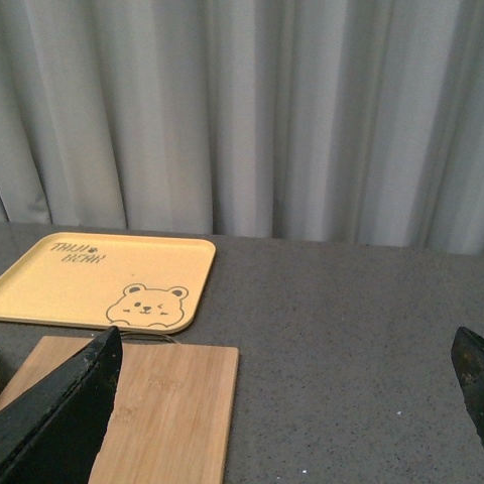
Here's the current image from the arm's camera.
The gripper-frame move from the fingertips to the board near (164, 404) is 3.5 in left, 10.5 in down and 7.5 in forward.
